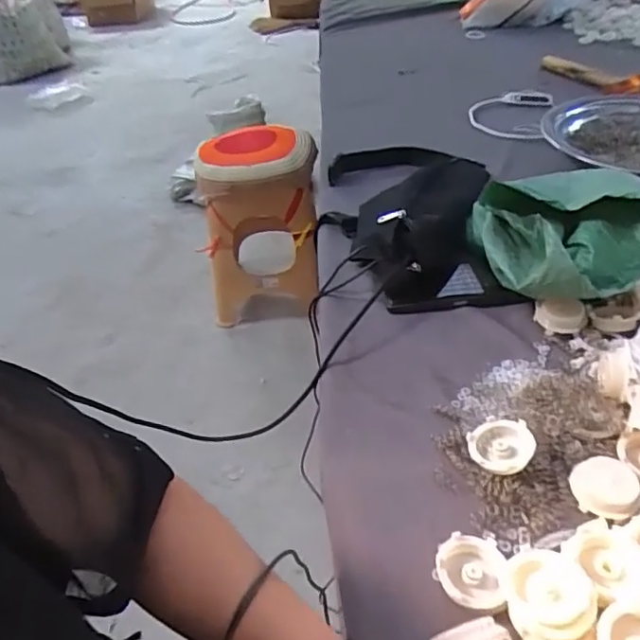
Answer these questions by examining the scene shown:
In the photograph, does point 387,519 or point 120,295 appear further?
point 120,295

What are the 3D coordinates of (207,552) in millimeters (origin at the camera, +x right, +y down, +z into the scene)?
(-71, 147, 362)

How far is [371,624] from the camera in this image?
0.439 meters

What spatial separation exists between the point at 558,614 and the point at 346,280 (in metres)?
0.453

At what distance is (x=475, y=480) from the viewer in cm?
49.5

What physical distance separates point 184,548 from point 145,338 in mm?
1538

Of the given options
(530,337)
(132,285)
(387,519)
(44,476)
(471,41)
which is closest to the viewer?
(44,476)

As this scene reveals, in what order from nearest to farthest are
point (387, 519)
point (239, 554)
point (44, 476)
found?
point (44, 476), point (239, 554), point (387, 519)

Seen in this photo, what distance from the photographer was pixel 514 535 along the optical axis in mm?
461

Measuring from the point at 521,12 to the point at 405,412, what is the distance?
58.80 inches

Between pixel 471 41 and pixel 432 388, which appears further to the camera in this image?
pixel 471 41

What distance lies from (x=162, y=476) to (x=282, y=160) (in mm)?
1197

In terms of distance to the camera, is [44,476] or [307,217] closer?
[44,476]

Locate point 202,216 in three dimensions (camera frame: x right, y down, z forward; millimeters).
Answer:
(-465, -409, 2267)

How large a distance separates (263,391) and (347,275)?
932 millimetres

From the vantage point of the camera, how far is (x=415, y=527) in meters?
0.469

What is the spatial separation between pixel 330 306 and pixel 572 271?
0.294 metres

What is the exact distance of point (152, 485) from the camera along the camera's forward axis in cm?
36.9

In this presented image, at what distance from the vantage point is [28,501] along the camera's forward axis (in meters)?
0.284

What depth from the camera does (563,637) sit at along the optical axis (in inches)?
14.71

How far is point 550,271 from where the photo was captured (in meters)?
0.589

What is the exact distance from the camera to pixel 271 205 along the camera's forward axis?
1.541m

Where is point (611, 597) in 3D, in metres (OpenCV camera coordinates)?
(0.190, 0.182, 0.375)
